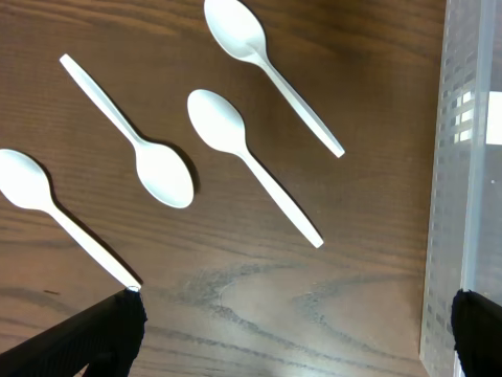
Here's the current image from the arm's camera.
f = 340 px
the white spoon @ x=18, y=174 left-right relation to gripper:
Left.
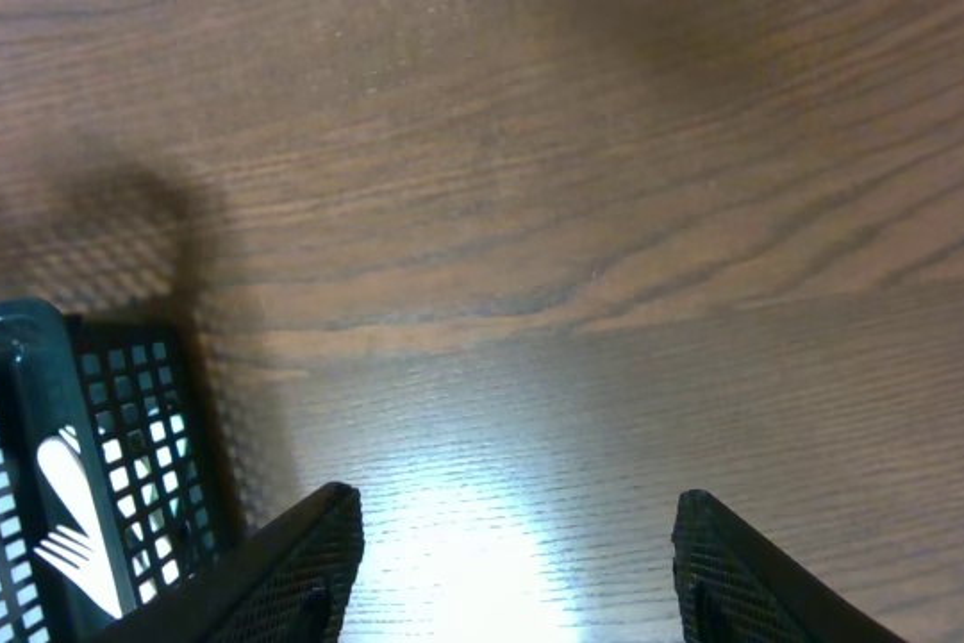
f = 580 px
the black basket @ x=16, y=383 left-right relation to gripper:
Left.
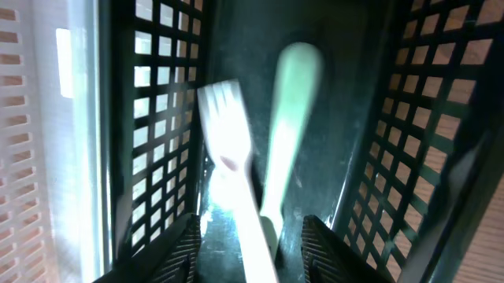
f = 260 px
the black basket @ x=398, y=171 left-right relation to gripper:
Right.
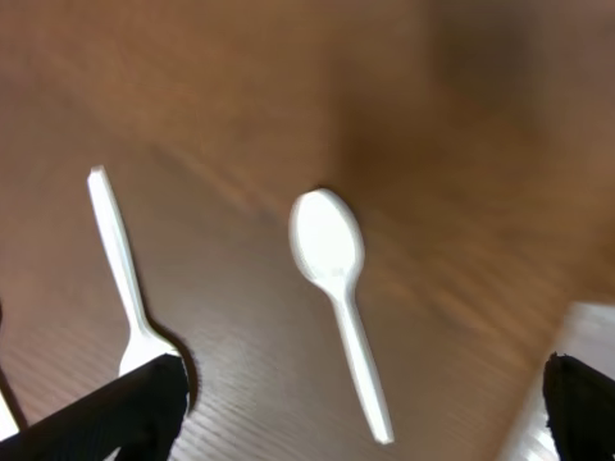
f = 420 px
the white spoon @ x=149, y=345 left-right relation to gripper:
Left.
